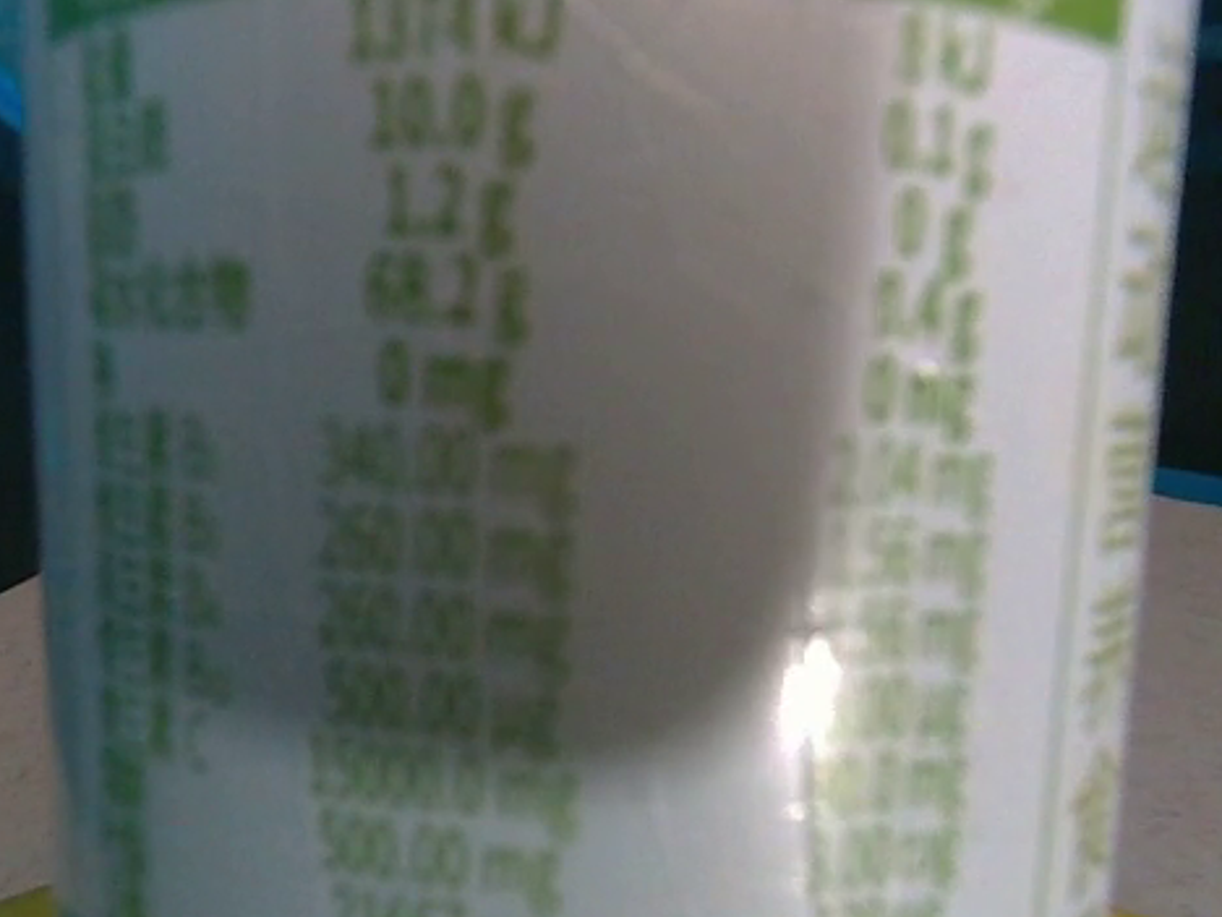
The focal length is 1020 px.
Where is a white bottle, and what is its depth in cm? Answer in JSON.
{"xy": [599, 309], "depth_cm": 4.1}
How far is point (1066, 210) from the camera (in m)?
0.045
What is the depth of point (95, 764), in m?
0.050
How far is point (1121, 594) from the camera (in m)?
0.050
